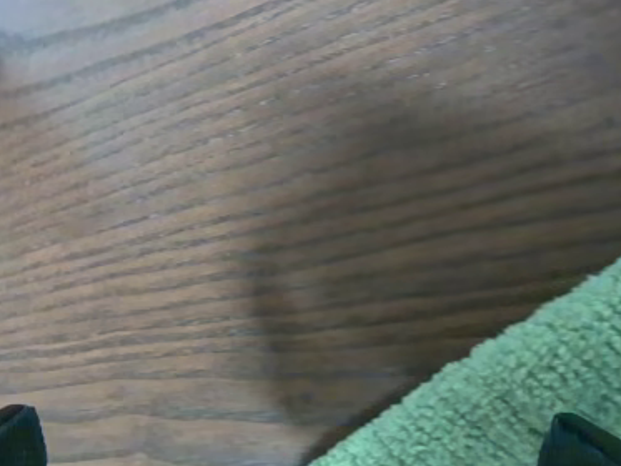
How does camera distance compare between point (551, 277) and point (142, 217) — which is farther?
point (142, 217)

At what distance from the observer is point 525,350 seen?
10.8 centimetres

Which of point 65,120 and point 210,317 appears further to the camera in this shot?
point 65,120

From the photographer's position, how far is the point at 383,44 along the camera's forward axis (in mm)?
144

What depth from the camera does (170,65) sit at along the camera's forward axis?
175mm

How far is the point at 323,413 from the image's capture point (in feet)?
0.44

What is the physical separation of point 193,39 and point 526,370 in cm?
13.6

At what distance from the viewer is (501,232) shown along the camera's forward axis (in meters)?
0.12

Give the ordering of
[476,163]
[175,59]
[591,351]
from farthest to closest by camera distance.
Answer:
[175,59] > [476,163] > [591,351]

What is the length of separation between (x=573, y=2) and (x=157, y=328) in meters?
0.14

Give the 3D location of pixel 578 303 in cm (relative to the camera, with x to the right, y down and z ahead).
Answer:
(5.2, 1.4, 10.8)

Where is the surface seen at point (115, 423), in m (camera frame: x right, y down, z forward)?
(-0.059, 0.058, 0.159)

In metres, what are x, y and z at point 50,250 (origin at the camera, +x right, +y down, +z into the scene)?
(-0.090, 0.006, 0.184)

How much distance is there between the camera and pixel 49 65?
20.1 cm

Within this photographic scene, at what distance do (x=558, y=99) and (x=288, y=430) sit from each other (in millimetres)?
101

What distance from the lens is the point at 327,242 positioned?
141mm

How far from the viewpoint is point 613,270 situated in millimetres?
109

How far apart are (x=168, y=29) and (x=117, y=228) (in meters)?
0.07

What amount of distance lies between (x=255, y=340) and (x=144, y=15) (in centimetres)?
11.8

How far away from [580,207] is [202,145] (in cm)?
10.4

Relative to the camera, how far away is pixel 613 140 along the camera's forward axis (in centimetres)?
11.8

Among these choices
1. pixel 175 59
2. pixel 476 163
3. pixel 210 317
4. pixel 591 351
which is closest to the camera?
pixel 591 351

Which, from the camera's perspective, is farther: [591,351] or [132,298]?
[132,298]
